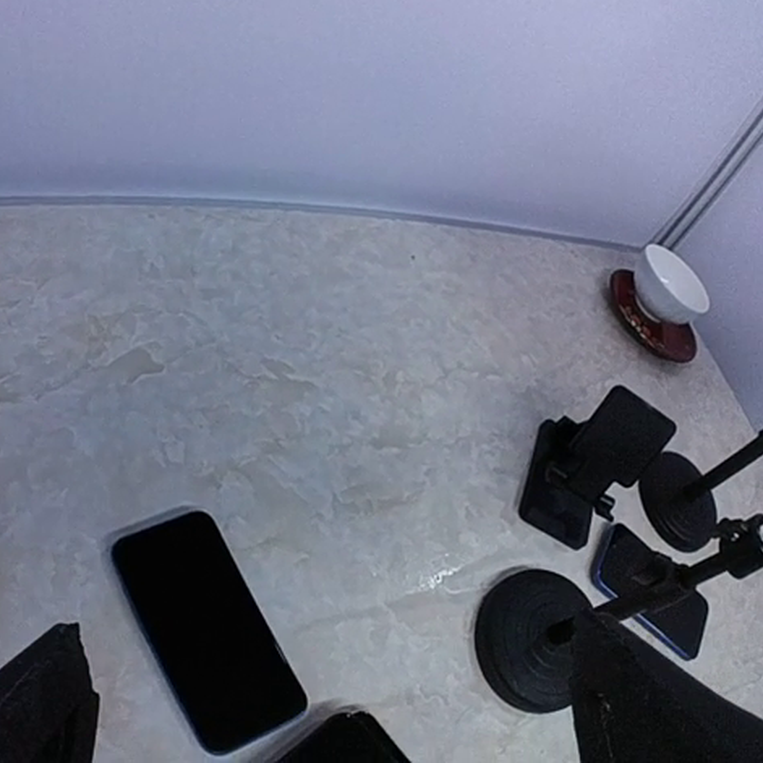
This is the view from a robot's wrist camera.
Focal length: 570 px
Query: Would a 550 millimeters advance of the TCP along its approach vector fall short of the black folding phone stand located at (601, 451)? Answer yes or no.
Result: No.
Query: How far apart sideways are the gripper tips and the black folding phone stand located at (601, 451), and in what direction (millimetres)?
Result: Right: 219 millimeters.
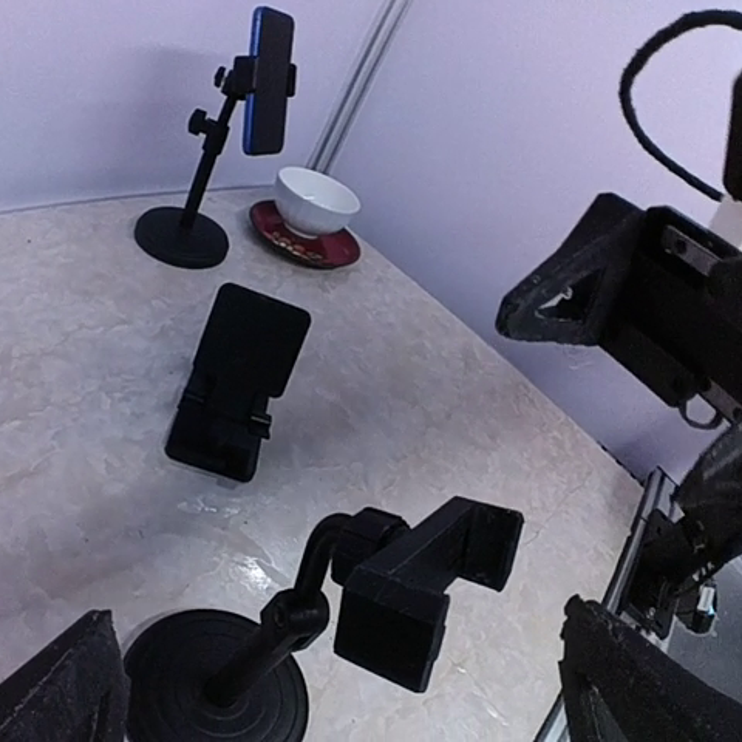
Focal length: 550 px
Query: Would a 50 millimeters advance of the TCP along its approach vector fall short of the folding black holder located at (215, 673)? Answer yes or no.
Result: Yes.
Query: How far apart sideways are the gripper tips and the folding black holder located at (215, 673), and in what direction (millimetres)?
Result: Left: 65 millimeters.
